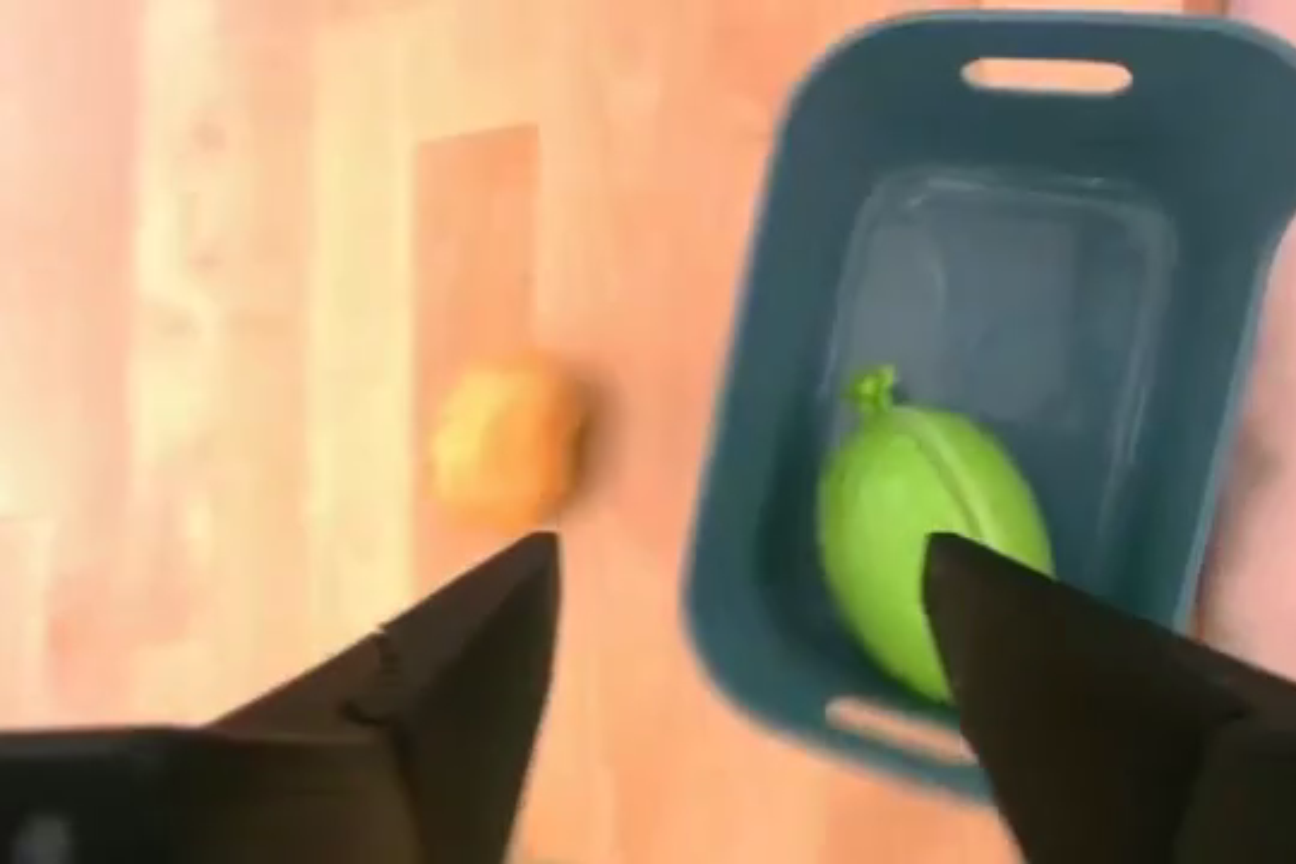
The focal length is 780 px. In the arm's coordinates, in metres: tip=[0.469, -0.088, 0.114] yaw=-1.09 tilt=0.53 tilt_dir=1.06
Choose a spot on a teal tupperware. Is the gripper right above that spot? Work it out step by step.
Teal tupperware: pixel (1009, 361)
Spot straight below the gripper: (825, 549)
Error right in the image ≈ 0.044 m
Error up in the image ≈ 0.047 m
Image right, in the arm's axes = (cos(yaw), sin(yaw)) = (cos(-1.09), sin(-1.09)) = (0.462, -0.887)
Image up, in the arm's axes = (-sin(yaw), cos(yaw)) = (0.887, 0.462)
Move = error right * image right + error up * image up = 0.044 * (0.462, -0.887) + 0.047 * (0.887, 0.462) = (0.062, -0.017) m
Target = tip + move = (0.469, -0.088) + (0.062, -0.017) = (0.531, -0.105) m
Distance to move = sqrt(0.062^2 + (-0.017)^2) = 0.064 m
Lined up (within 0.02 m)? 0.064 >= 0.02, so no
